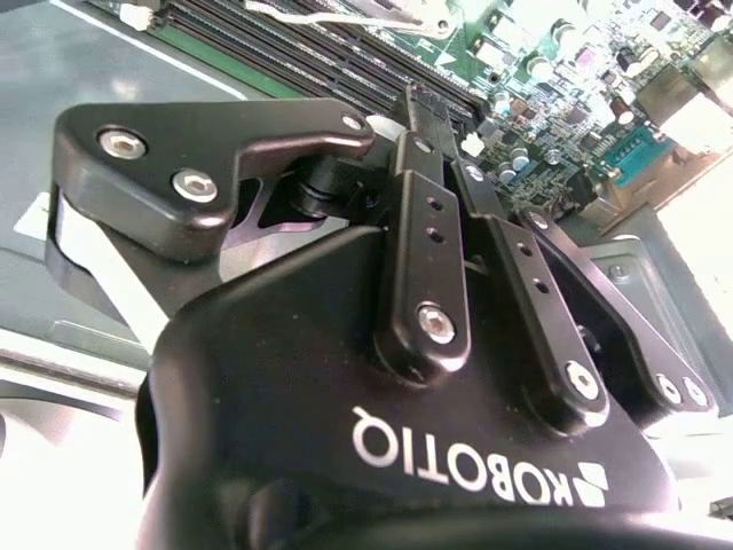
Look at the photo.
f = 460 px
Can you tell me whether the surface at (499, 72) or the surface at (92, 311) is closer to the camera?
[1] the surface at (92, 311)
[2] the surface at (499, 72)
[1]

Can you tell me whether the surface at (574, 155) or the surface at (489, 331) is closer to the camera?
[1] the surface at (489, 331)
[2] the surface at (574, 155)
[1]

Can you tell me whether the surface at (129, 143) or the surface at (80, 469) is closer to the camera?
[1] the surface at (129, 143)
[2] the surface at (80, 469)
[1]

Could you estimate how far the surface at (102, 132) is from the camera?
[1] 10.3 centimeters
[2] 7.0 centimeters
[2]

